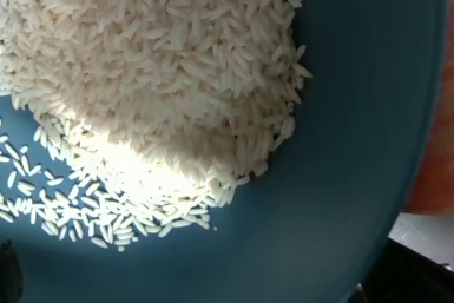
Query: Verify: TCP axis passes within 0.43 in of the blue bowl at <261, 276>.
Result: no
